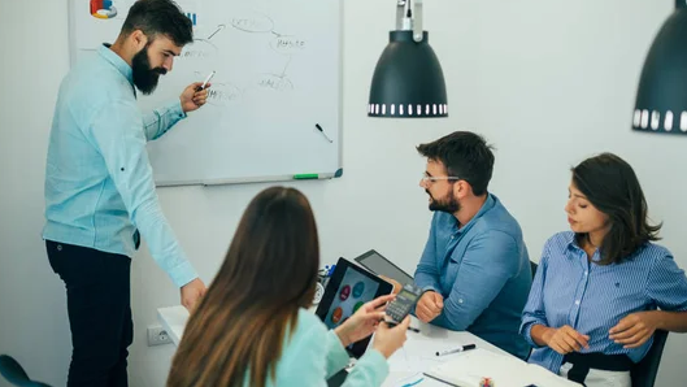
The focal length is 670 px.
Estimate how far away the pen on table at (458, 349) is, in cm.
212.1
